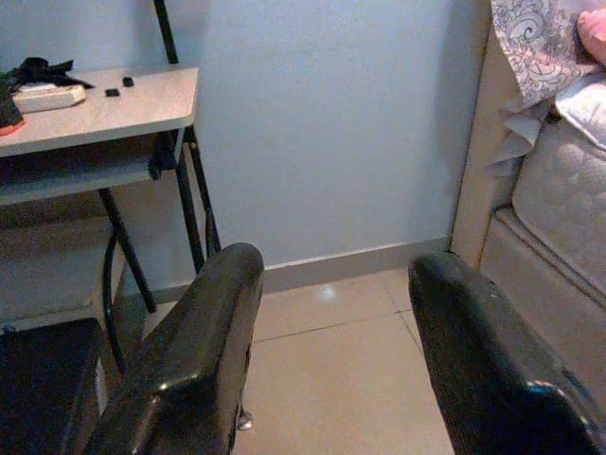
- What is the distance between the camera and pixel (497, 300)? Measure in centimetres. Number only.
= 7.3
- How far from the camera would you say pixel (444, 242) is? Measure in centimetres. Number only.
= 121.3
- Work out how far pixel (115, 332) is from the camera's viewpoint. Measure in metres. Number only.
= 0.762
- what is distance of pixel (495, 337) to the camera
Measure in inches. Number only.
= 2.5
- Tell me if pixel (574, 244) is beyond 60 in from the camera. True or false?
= false
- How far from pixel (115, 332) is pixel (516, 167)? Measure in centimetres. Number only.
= 95.4
